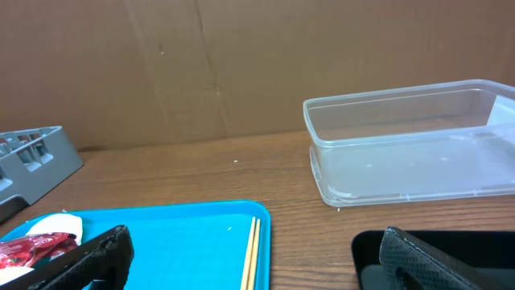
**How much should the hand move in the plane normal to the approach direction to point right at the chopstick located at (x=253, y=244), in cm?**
The sideways and vertical offset from the gripper's axis to the chopstick located at (x=253, y=244) is 0.4 cm to the left and 17.7 cm down.

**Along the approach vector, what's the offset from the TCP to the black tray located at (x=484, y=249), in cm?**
11.3 cm in the pointing direction.

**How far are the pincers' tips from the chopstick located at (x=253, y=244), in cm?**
roughly 24.6 cm

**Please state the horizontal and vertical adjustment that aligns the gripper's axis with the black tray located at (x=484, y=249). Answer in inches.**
To center the black tray located at (x=484, y=249) on the tool axis, the gripper moves 8.6 in to the right and 4.9 in down.

